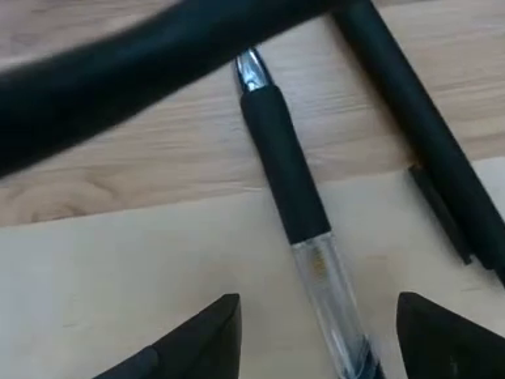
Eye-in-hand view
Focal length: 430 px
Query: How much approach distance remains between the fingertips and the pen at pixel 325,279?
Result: 9mm
